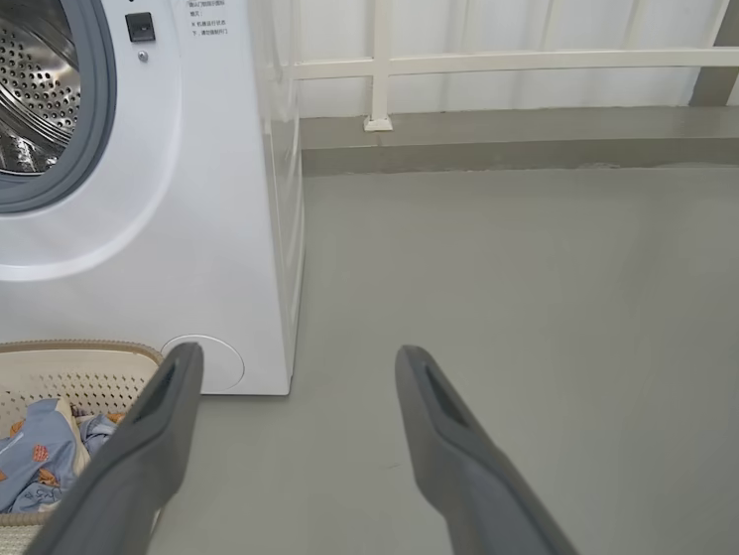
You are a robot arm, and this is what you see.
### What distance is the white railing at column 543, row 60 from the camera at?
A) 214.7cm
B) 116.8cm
B) 116.8cm

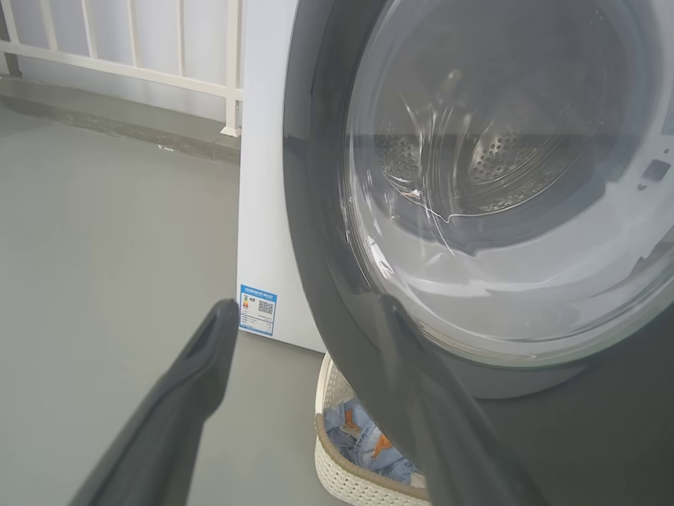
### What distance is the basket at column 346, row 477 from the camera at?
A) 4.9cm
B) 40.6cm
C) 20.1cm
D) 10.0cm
B) 40.6cm

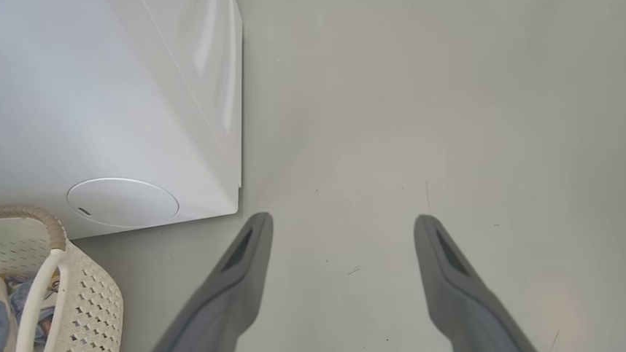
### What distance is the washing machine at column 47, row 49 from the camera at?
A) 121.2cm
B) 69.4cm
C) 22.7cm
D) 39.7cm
C) 22.7cm

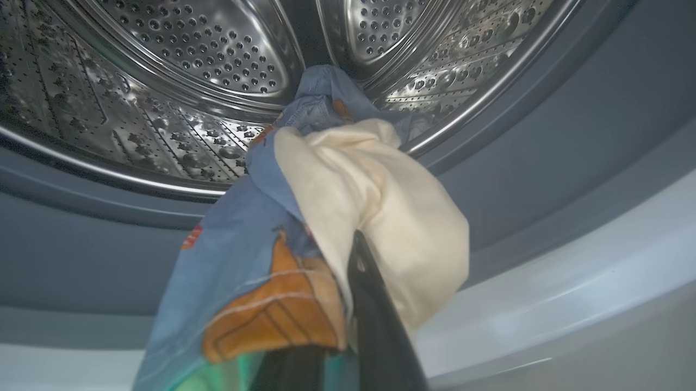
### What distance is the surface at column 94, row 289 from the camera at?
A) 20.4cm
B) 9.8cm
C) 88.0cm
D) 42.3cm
B) 9.8cm

